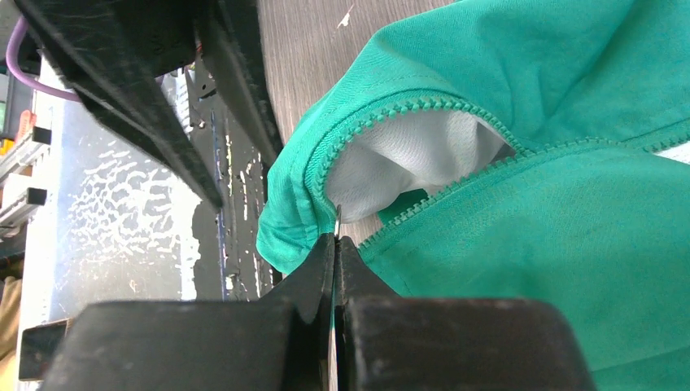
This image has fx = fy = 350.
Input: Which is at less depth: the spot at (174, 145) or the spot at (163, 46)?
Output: spot at (174, 145)
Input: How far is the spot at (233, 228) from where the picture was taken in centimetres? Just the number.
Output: 33.9
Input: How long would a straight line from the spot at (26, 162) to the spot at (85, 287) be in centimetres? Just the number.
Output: 36.2
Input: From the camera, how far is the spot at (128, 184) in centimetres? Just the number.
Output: 45.7
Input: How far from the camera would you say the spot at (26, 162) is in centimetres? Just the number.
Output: 66.3
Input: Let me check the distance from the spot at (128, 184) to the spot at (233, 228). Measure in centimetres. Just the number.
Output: 21.6
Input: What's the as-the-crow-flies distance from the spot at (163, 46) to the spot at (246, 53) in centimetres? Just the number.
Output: 4.9
